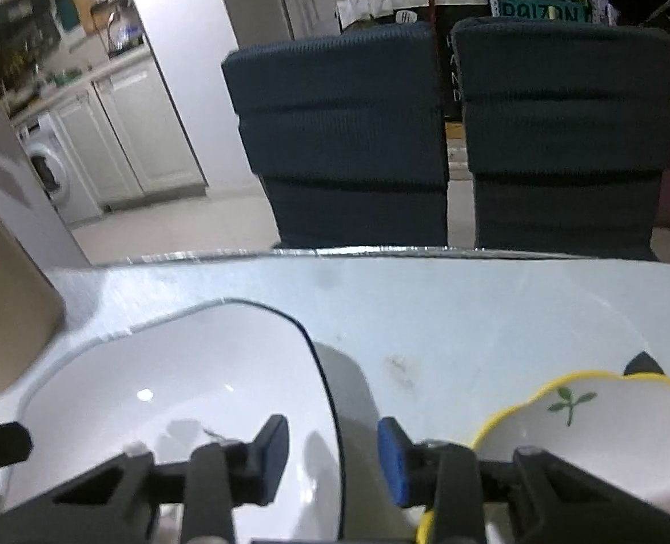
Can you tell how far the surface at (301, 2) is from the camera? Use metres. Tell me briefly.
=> Around 1.79 m.
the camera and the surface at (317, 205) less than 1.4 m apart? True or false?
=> true
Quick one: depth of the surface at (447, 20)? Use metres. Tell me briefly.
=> Roughly 1.39 m.
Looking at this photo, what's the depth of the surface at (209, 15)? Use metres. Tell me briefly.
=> Estimated at 1.49 m.
